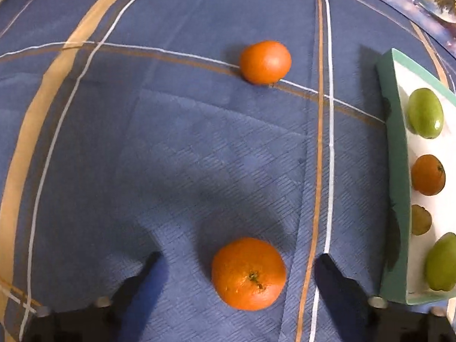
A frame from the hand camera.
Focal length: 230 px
- To pass between the orange @ (249, 269) and the green mango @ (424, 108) without going around either, which side of the orange @ (249, 269) should the fingers skim past, left or right?
1) right
2) left
- 1
- Would a gripper moving from the orange @ (249, 269) to the green mango need to go leftward in the frame?
1) no
2) yes
- 1
- Printing this photo line by line beginning at the top, would the green mango start printing later than the orange @ (249, 269)?
1) no
2) yes
- 1
